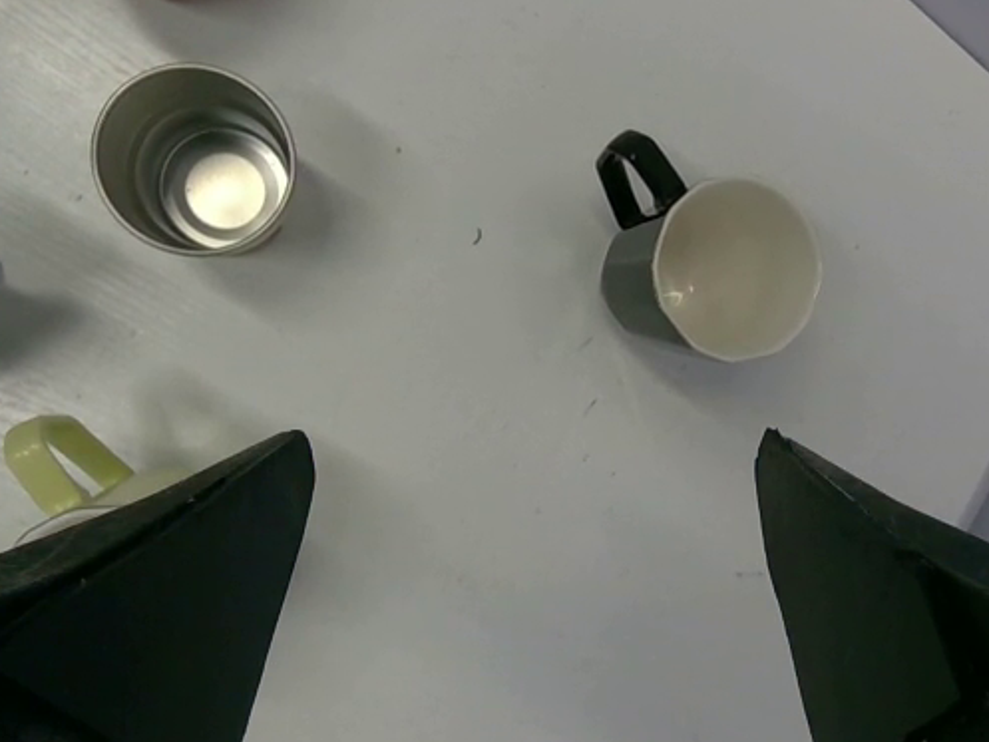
Which item is closer to the fingertips of the robot's gripper, the black mug at (713, 269) or the metallic cup at (192, 148)?
black mug
Would a person carrying the yellow mug at (46, 438) over to the black mug at (713, 269) have to move it toward the right or the left side of the photo?
right
Where is the metallic cup at (192, 148) vertically in the frame compared to the yellow mug at (46, 438), up or down?
up
